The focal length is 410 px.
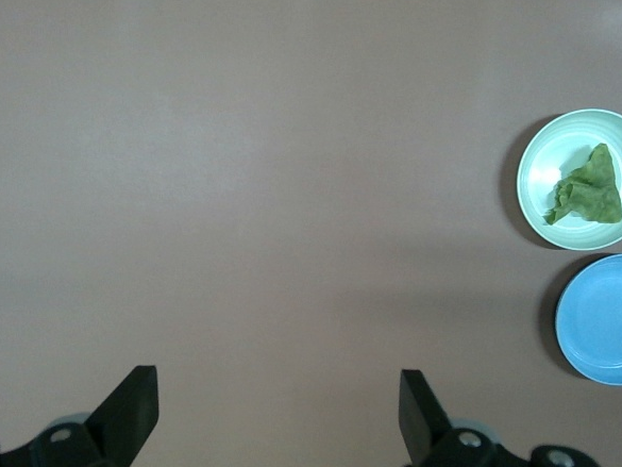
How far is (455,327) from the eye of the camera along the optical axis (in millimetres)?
623

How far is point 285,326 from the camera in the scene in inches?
24.40

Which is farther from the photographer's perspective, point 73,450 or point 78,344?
point 78,344

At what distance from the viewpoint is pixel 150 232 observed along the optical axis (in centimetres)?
60.4

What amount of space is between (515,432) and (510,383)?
80 mm

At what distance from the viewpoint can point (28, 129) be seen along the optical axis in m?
0.588

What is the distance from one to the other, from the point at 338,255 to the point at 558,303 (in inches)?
12.92

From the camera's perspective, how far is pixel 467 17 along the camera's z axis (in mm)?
580

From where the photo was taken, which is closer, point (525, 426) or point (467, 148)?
point (467, 148)

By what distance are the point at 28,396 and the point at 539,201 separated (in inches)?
32.49

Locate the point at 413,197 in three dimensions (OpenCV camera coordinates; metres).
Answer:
(0.149, -0.053, 0.604)

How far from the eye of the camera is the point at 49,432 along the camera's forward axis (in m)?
0.105

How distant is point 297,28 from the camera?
57.9cm

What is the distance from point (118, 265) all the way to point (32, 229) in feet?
0.453

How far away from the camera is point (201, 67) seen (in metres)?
0.583

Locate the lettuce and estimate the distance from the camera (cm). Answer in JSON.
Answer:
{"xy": [588, 192], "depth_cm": 58.4}

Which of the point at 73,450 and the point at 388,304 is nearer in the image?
the point at 73,450

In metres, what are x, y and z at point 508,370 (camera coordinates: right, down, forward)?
(0.302, 0.210, 0.631)
